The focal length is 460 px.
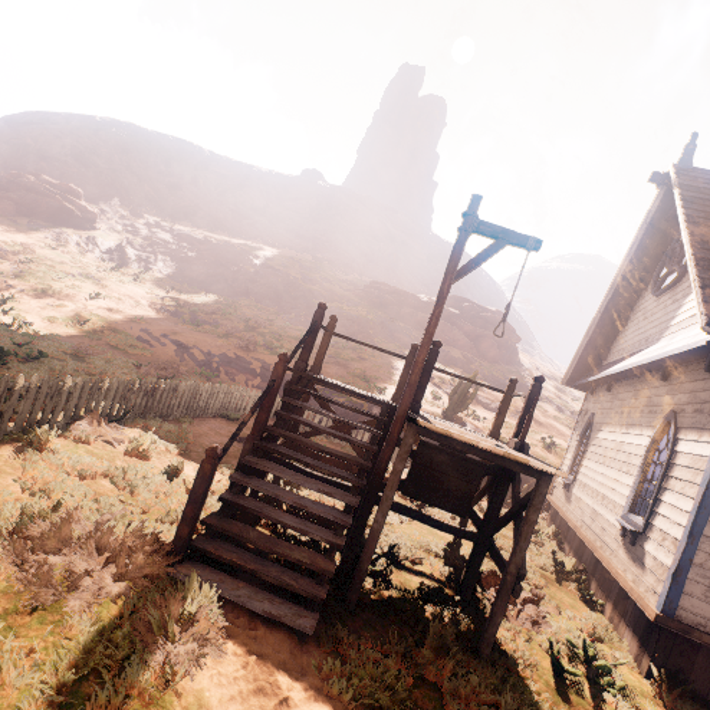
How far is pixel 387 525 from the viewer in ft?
30.4

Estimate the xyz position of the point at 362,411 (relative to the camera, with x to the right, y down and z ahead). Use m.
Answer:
(0.11, 0.86, 6.86)

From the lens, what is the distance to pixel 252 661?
3.81 meters

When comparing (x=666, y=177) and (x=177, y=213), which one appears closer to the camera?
(x=666, y=177)

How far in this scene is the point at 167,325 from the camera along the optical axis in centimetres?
2564

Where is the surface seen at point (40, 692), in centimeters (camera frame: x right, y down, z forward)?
(-203, 218, 289)

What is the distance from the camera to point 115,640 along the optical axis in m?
3.33

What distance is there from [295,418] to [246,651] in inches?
120

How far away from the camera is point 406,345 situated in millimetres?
40469

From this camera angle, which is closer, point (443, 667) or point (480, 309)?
point (443, 667)

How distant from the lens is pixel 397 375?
29439 millimetres

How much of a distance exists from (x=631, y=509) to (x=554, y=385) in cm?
4506

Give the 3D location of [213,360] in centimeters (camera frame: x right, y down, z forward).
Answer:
(-725, 29, 2350)

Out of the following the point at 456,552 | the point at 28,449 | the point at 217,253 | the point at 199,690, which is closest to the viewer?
the point at 199,690

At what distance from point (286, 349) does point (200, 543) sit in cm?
2344

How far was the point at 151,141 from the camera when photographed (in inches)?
2564

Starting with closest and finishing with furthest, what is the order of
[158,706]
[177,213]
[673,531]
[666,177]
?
[158,706]
[673,531]
[666,177]
[177,213]

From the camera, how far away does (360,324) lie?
40.2m

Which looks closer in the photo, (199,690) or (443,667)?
(199,690)

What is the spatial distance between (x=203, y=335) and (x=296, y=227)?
4497 centimetres

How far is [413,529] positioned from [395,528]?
1.73 ft

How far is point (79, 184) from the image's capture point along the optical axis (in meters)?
53.0

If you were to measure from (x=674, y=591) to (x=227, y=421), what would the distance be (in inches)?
451
